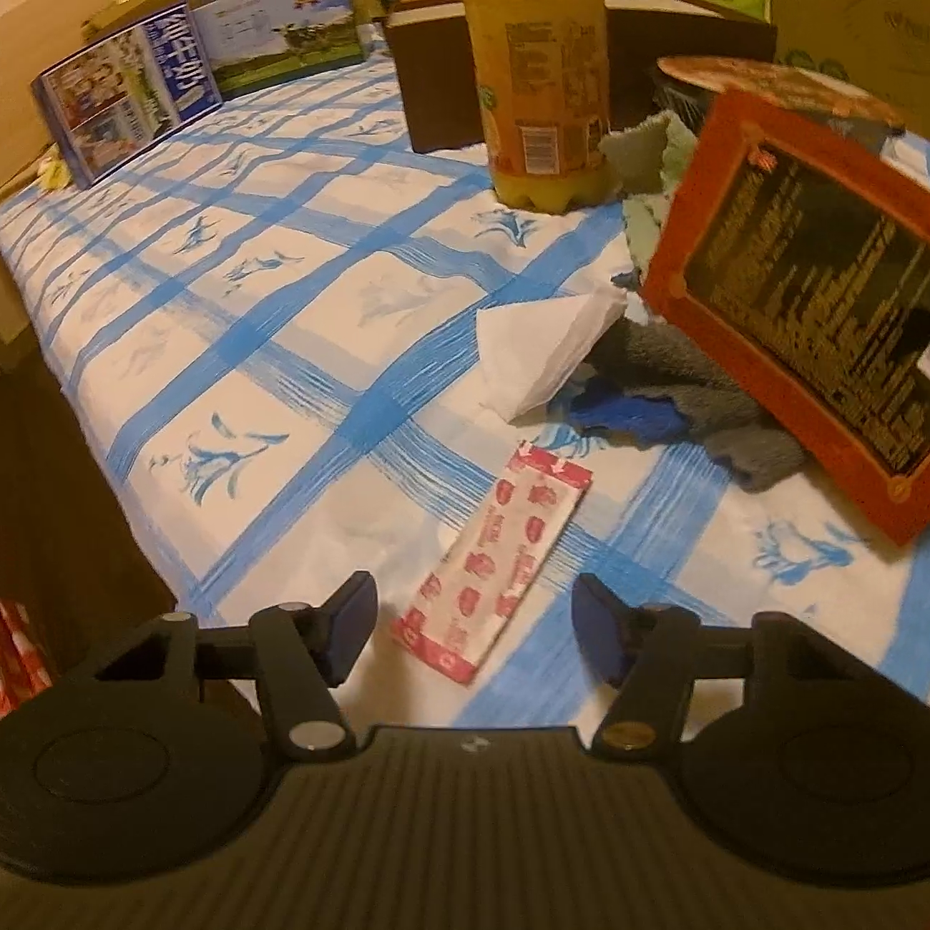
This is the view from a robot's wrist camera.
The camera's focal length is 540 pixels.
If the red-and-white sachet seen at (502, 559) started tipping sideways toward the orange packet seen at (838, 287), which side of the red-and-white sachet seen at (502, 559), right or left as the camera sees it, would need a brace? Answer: right
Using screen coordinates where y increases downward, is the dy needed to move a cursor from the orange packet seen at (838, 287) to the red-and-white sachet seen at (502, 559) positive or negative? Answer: positive
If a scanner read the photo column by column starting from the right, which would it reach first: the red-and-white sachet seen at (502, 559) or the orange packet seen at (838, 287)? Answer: the orange packet
